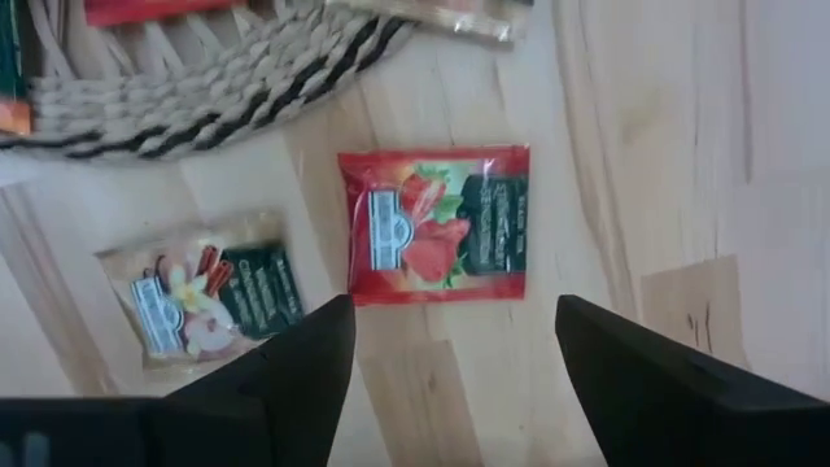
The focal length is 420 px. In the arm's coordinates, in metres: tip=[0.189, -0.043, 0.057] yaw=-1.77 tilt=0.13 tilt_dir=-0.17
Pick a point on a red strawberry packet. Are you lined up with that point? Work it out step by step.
Red strawberry packet: at (436, 200)
Going straight down, the gripper lands at: (444, 250)
Gap right in the picture: about -0.004 m
Gap up in the picture: about 0.020 m
Picture right, in the arm's axes = (cos(yaw), sin(yaw)) = (cos(-1.77), sin(-1.77)) = (-0.198, -0.980)
Picture up, in the arm's axes = (-sin(yaw), cos(yaw)) = (0.980, -0.198)
Move = gap right * picture right + gap up * picture up = -0.004 * (-0.198, -0.980) + 0.020 * (0.980, -0.198) = (0.020, 0.000) m
Target = tip + move = (0.189, -0.043) + (0.020, 0.000) = (0.209, -0.043) m
Length of the move = sqrt(0.020^2 + 0.000^2) = 0.02000 m
Lined up (within 0.02 m)? 0.02000 >= 0.02, so no
